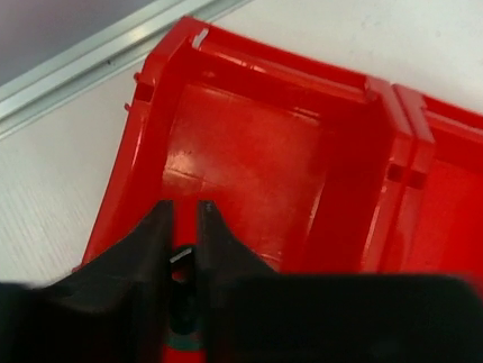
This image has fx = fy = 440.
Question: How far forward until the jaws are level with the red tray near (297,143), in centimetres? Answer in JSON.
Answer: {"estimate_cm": 8.5}

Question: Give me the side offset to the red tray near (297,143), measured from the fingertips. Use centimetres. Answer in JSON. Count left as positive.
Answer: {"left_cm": -6.0}

